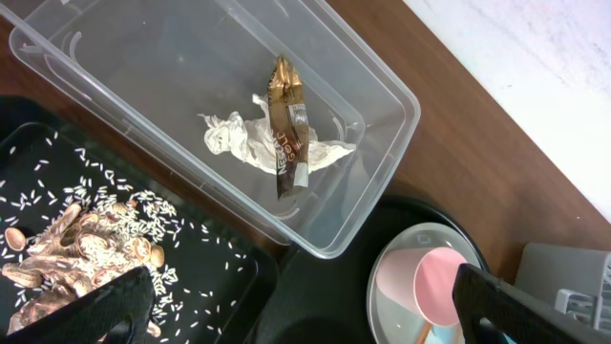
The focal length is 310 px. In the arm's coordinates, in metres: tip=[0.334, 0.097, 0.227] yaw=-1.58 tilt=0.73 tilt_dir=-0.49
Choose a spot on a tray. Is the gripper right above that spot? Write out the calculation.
Tray: at (225, 268)
Going straight down, the gripper lands at: (213, 244)
Error right in the image ≈ 0.014 m
Error up in the image ≈ -0.025 m
Image right, in the arm's axes = (cos(yaw), sin(yaw)) = (cos(-1.58), sin(-1.58)) = (-0.009, -1.000)
Image up, in the arm's axes = (-sin(yaw), cos(yaw)) = (1.000, -0.009)
Move = error right × image right + error up × image up = 0.014 × (-0.009, -1.000) + (-0.025) × (1.000, -0.009) = (-0.025, -0.014) m
Goal = tip + move = (0.334, 0.097) + (-0.025, -0.014) = (0.309, 0.083) m
Length of the move = √((-0.025)² + (-0.014)²) = 0.029 m
Lined up (within 0.02 m)? 0.029 ≥ 0.02, so no
